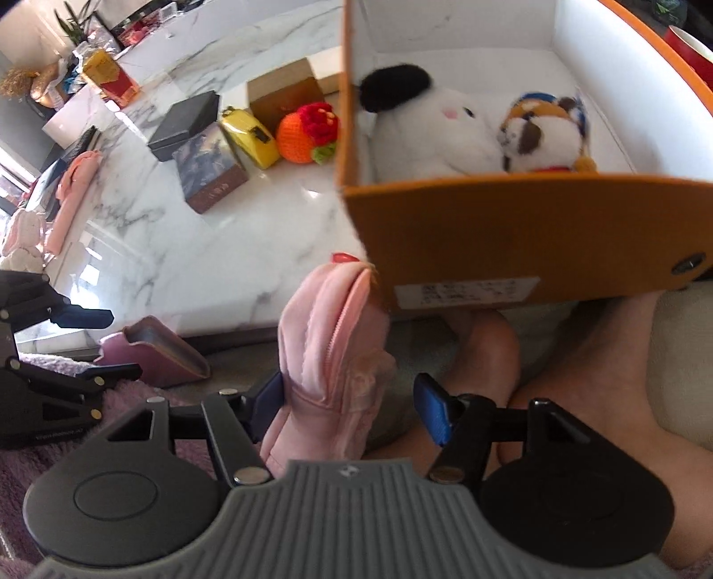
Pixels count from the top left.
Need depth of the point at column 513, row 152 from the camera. Approximately 0.156 metres.
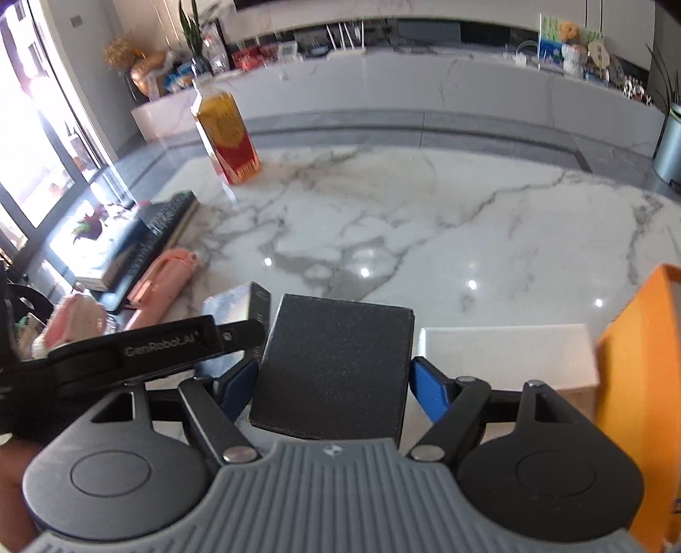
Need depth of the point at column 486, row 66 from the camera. Approximately 1.095 metres.
